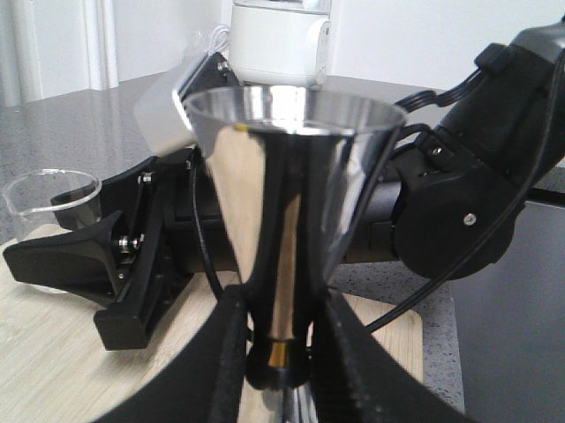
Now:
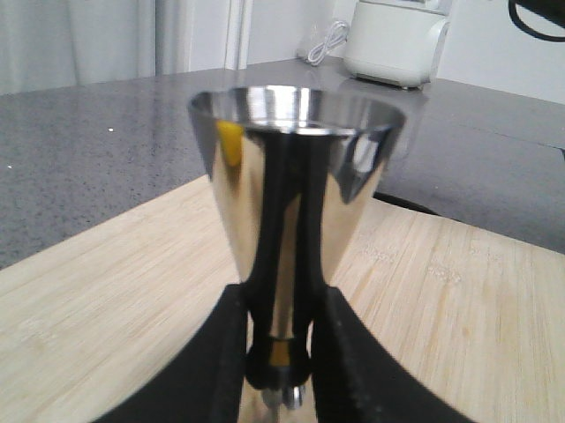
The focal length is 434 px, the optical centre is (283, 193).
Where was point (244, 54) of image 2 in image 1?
[113, 70]
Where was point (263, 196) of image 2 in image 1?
moved
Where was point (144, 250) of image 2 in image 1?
out of view
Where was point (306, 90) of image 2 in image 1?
moved
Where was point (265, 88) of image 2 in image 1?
moved
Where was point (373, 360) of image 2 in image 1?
on the gripper
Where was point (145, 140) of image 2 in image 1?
out of view
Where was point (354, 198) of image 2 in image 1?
moved
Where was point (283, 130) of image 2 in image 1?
moved
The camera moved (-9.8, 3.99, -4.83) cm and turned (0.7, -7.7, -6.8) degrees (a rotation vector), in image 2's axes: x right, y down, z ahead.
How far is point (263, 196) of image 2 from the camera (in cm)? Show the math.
In image 1: it moved, so can't triangulate
Estimated depth ≈ 7.9 cm
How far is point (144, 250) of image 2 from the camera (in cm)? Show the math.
In image 1: out of view, so can't triangulate
Estimated depth ≈ 23.9 cm
